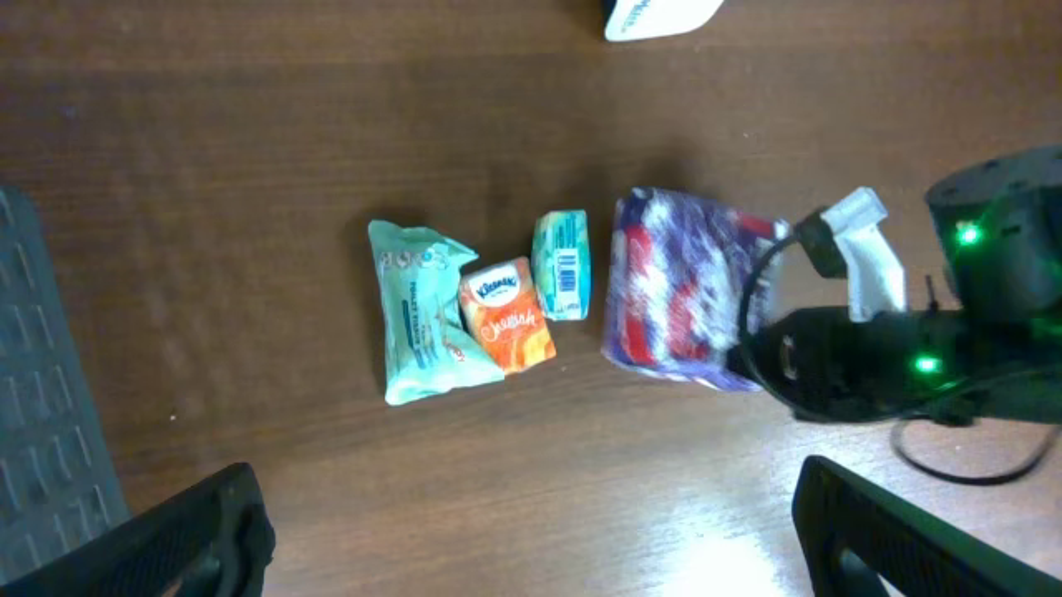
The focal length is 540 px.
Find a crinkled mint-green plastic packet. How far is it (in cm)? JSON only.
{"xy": [437, 359], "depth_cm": 35.5}
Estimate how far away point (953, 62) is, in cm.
48.6
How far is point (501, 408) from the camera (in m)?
0.408
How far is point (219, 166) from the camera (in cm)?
36.3
